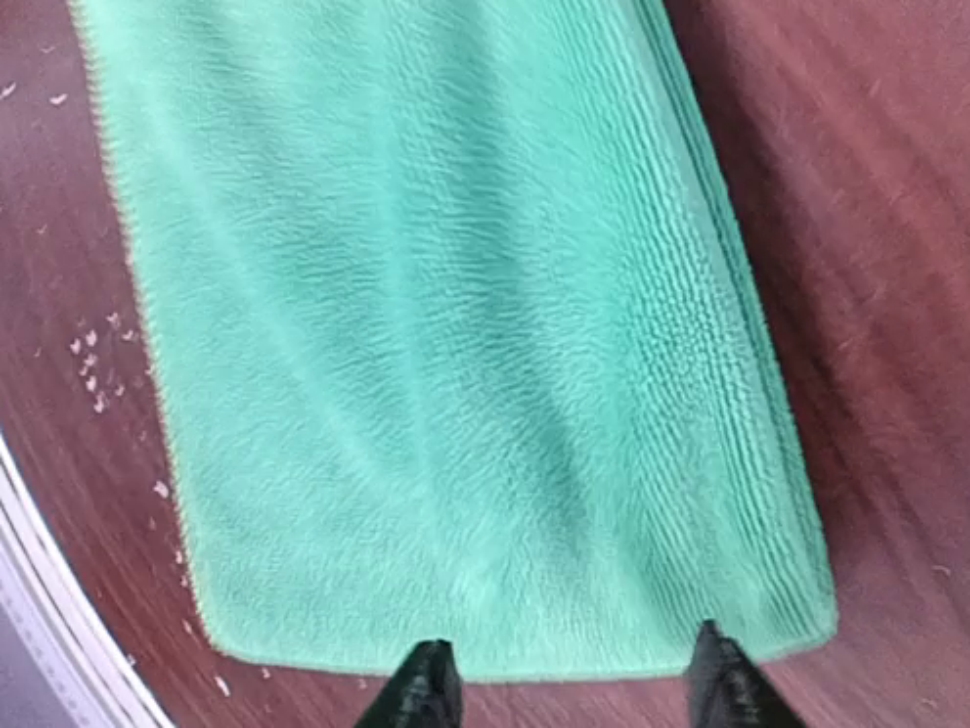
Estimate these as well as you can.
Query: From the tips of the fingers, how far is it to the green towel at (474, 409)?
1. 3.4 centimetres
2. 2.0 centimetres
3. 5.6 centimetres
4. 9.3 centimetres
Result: 3
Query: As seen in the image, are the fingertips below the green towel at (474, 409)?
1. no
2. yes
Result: 2
